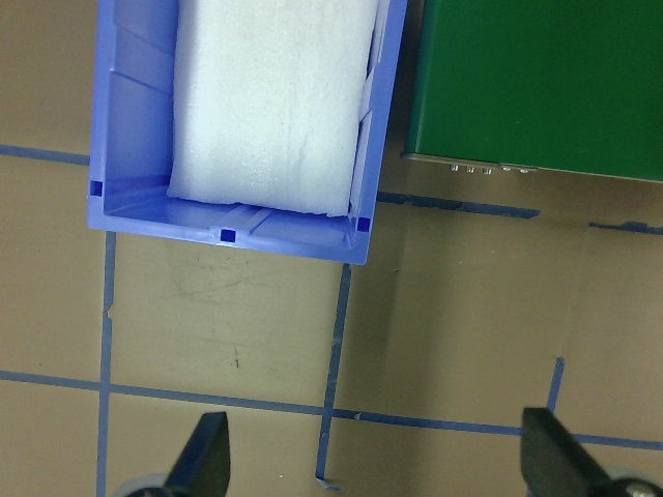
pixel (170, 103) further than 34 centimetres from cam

Yes.

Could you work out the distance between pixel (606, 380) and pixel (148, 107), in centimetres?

About 52.5 centimetres.

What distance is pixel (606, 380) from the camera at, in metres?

About 0.513 metres.

